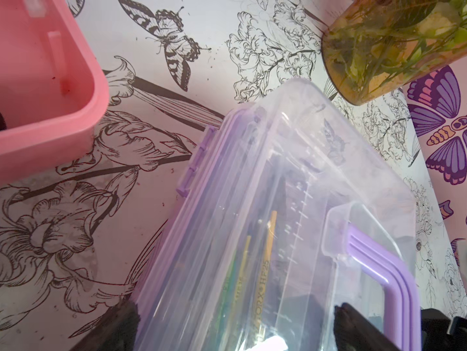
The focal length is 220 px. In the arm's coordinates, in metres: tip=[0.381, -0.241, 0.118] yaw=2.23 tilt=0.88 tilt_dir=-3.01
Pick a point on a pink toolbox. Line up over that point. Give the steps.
Pink toolbox: at (20, 135)
Where the gripper would land: (170, 285)
Error right in the image ~ -0.090 m
Error up in the image ~ 0.071 m
Image right, in the arm's axes = (cos(yaw), sin(yaw)) = (cos(2.23), sin(2.23)) = (-0.612, 0.790)
Image up, in the arm's axes = (-sin(yaw), cos(yaw)) = (-0.790, -0.612)
Move = error right * image right + error up * image up = -0.090 * (-0.612, 0.790) + 0.071 * (-0.790, -0.612) = (-0.001, -0.115) m
Goal = tip + move = (0.381, -0.241) + (-0.001, -0.115) = (0.380, -0.356) m
Distance to move = sqrt((-0.001)**2 + (-0.115)**2) = 0.115 m
Lined up already (within 0.02 m)? 0.115 >= 0.02, so no
